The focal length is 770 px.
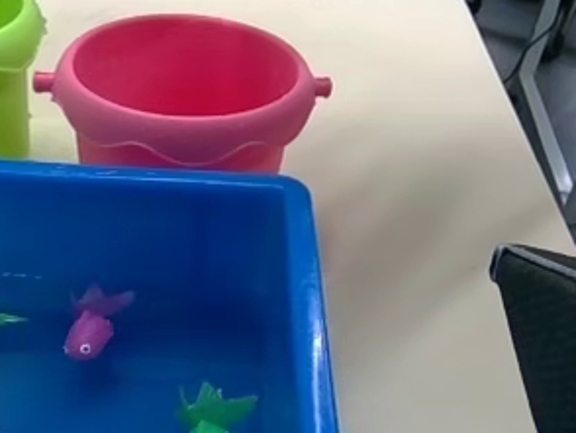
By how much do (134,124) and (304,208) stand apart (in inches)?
2.99

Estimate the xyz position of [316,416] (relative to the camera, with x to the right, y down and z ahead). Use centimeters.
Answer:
(0.7, 5.0, 19.2)

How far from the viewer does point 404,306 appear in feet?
1.124

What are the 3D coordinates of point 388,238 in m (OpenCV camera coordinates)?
(0.048, 0.011, 0.384)

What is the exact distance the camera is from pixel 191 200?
27.7 cm

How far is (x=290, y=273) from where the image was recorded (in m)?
0.242

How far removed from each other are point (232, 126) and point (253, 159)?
0.018m

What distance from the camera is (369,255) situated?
0.371 m

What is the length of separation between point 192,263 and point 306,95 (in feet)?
0.289

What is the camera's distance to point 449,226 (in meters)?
0.397

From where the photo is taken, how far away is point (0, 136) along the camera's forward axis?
13.96 inches

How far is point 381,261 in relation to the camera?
368 mm

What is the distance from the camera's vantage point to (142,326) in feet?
0.973

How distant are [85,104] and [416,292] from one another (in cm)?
16.7

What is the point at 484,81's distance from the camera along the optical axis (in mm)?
537

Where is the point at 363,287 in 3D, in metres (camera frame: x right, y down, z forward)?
(0.033, 0.032, 0.352)

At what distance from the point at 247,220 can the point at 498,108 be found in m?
0.281
